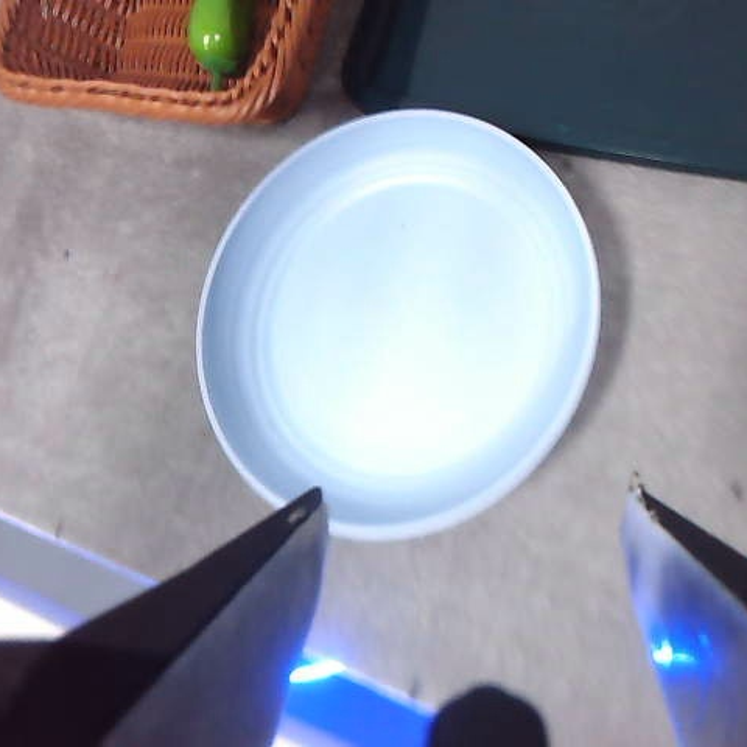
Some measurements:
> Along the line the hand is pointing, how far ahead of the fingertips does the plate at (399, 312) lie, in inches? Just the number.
8.6
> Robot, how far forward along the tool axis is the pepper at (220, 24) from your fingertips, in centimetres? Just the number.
29.0
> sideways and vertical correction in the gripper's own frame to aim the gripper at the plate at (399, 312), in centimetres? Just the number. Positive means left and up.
(3.8, -2.6)
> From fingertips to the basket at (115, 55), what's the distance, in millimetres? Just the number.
425
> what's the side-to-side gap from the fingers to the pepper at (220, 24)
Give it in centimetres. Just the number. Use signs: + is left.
13.2
